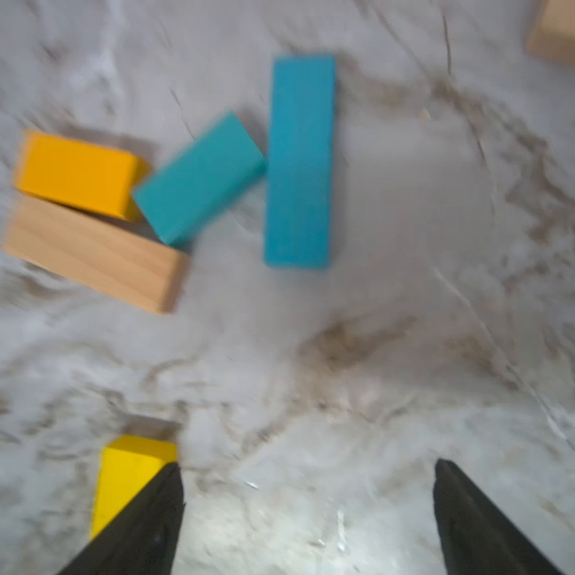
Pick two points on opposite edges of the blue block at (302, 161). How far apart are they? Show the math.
Physical span ≈ 2.8 cm
Endpoints: (269, 160), (332, 162)
Apparent span = √((332 - 269)² + (162 - 160)²) = 63 px
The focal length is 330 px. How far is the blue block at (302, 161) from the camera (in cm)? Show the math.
Distance from the camera = focal length × physical span / apparent span = 330 × 2.8 / 63 = 14.7 cm
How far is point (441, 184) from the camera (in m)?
0.152
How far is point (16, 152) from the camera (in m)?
0.179
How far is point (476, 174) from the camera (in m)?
0.150
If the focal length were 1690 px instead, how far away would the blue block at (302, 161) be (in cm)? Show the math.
Distance from the camera = focal length × physical span / apparent span = 1690 × 2.8 / 63 = 75.1 cm
